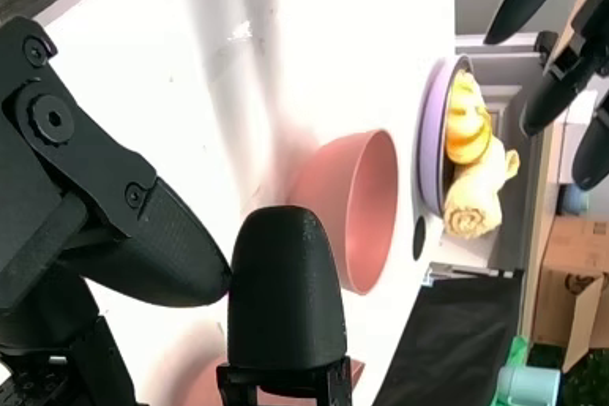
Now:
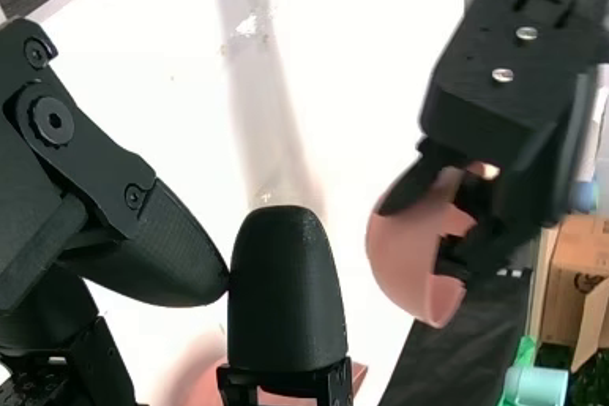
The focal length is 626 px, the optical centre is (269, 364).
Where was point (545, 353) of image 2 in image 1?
[537, 353]
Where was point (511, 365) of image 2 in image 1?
[504, 365]
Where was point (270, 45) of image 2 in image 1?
[267, 48]
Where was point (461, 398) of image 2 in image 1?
[454, 398]
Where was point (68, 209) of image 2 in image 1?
on the gripper
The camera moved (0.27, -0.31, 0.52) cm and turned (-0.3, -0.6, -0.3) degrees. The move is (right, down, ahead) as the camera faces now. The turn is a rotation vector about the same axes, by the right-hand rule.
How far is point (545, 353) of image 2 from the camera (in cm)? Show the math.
In image 1: (537, 353)
Lens distortion: small
With the camera's turn undone = (537, 353) rotated by (0.3, 0.6, 0.3) degrees = (545, 351)
Disparity in y = 351 - 353 = -2 px, too small to triangulate
Depth by eye ≈ 204.6 cm
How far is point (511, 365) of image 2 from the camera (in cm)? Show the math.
In image 1: (504, 365)
Lens distortion: small
With the camera's turn undone = (504, 365) rotated by (0.3, 0.6, 0.3) degrees = (512, 363)
Disparity in y = 363 - 365 = -2 px, too small to triangulate
Depth by eye ≈ 101.9 cm
